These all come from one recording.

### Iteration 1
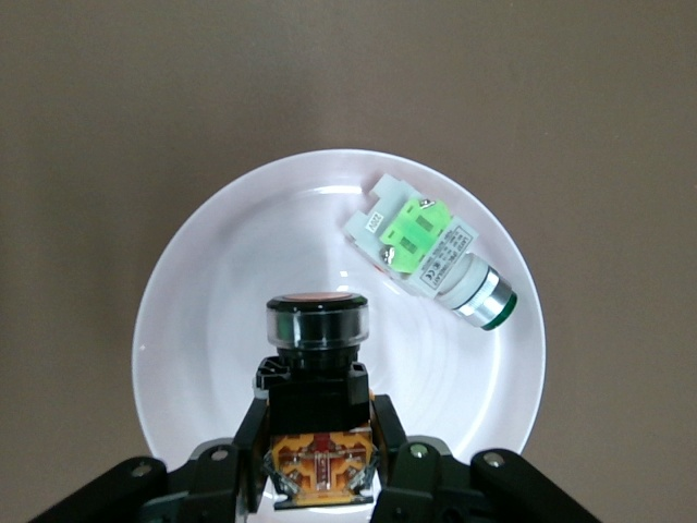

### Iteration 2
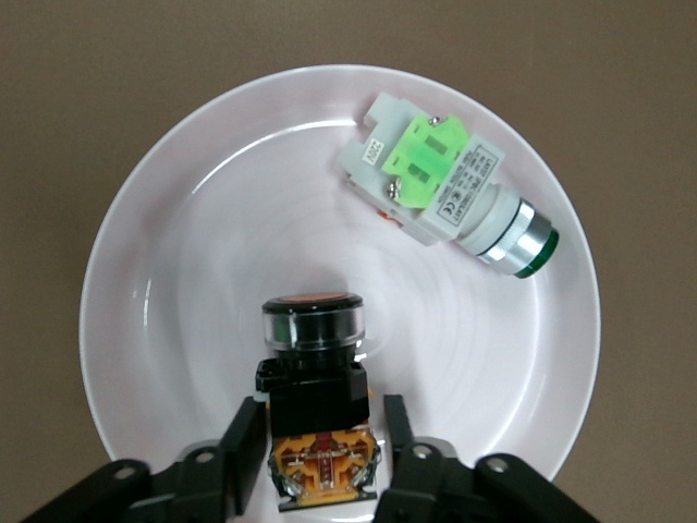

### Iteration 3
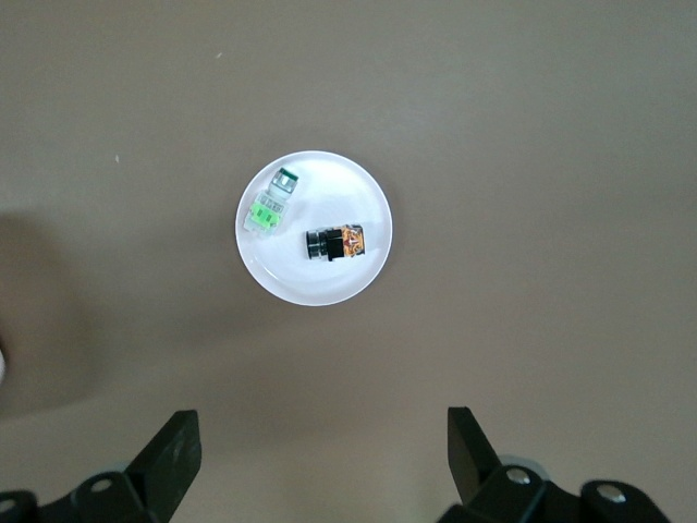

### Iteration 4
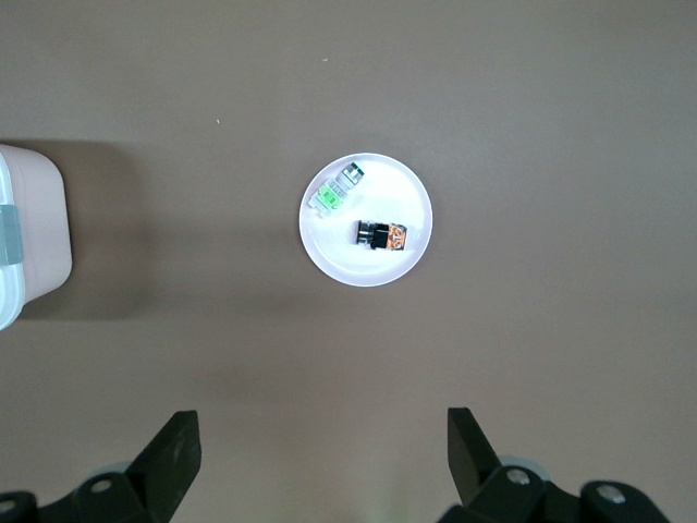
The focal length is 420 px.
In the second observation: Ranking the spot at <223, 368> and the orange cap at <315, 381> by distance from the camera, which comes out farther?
spot at <223, 368>
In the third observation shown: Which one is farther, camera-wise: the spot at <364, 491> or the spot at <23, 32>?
spot at <364, 491>
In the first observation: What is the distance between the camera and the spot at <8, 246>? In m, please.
0.184
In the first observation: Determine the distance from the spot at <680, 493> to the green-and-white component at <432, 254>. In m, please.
0.197
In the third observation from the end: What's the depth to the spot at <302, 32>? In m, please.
0.168
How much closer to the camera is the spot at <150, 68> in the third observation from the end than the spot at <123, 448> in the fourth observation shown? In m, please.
0.504
